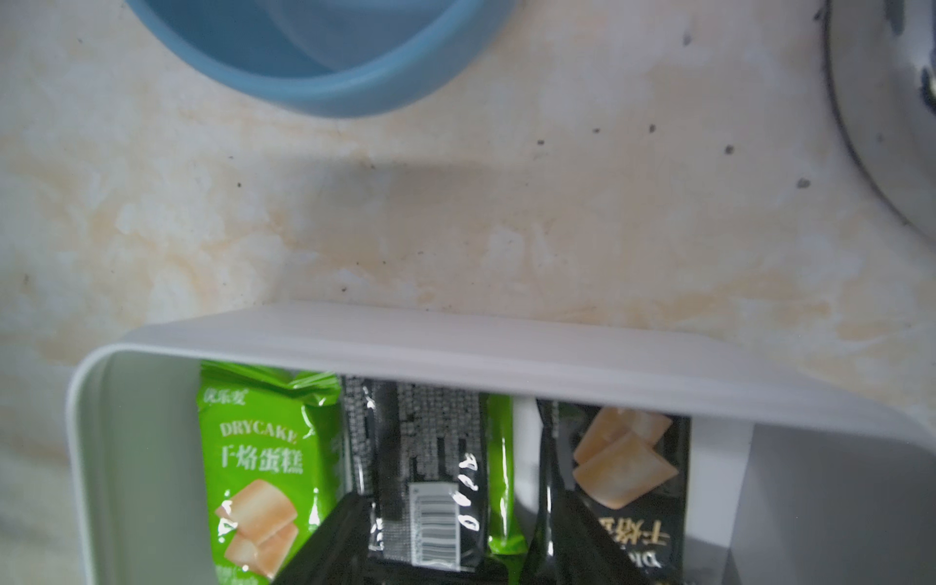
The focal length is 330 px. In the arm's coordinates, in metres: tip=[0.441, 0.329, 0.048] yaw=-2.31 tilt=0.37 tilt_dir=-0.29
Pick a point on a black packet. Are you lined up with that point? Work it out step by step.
Black packet: pixel (431, 455)
Spot straight below the gripper: (465, 486)
Offset right in the picture: about -0.010 m
Offset up in the picture: about 0.008 m
Picture right, in the arm's axes = (cos(yaw), sin(yaw)) = (cos(-2.31), sin(-2.31)) = (-0.674, -0.739)
Picture up, in the arm's axes = (-sin(yaw), cos(yaw)) = (0.739, -0.674)
Move = offset right * picture right + offset up * picture up = -0.010 * (-0.674, -0.739) + 0.008 * (0.739, -0.674) = (0.013, 0.002) m
New position = tip + move = (0.441, 0.329) + (0.013, 0.002) = (0.454, 0.331) m
Length of the move = sqrt(0.013^2 + 0.002^2) = 0.013 m
Lined up (within 0.02 m)? 0.013 < 0.02, so yes
